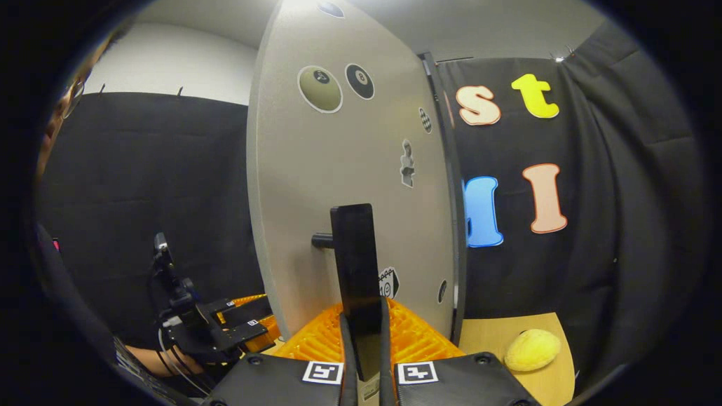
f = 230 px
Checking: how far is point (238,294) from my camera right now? 95.1 centimeters
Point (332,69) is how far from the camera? 15.2 centimeters
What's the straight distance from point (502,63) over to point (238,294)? 186.3 centimeters
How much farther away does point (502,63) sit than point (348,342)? 62.6 centimeters
